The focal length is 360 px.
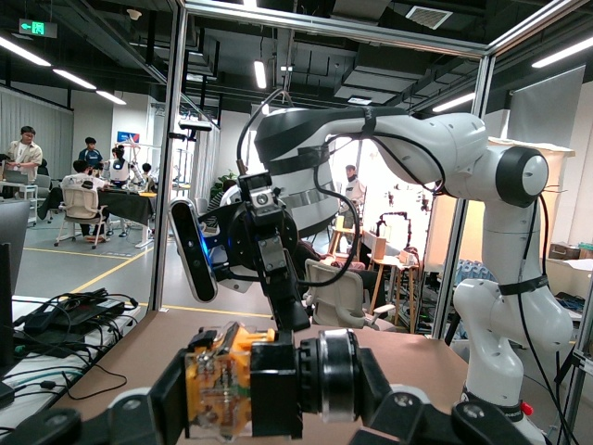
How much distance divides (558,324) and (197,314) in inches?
48.07

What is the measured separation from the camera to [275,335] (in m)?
0.150

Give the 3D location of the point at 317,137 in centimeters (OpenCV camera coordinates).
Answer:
(2.6, -12.8, 51.8)

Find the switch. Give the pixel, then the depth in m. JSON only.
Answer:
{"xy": [264, 384], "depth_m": 0.131}

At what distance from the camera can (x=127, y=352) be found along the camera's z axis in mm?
1098

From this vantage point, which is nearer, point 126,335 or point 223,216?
point 223,216

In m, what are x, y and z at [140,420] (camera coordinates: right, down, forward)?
(-0.047, 0.057, 0.105)

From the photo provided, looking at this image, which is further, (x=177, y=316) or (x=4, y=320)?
(x=177, y=316)

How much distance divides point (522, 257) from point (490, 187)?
172mm

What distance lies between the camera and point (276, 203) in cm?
36.8

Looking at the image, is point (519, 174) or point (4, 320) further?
point (4, 320)

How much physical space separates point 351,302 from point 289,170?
1765mm

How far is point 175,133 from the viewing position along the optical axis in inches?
51.96

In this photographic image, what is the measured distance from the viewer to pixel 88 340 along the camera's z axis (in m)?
1.119

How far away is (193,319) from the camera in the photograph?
142.6 centimetres

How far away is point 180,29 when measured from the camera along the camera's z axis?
1.280 meters

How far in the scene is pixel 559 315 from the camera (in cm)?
71.3

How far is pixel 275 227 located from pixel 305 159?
0.558 ft
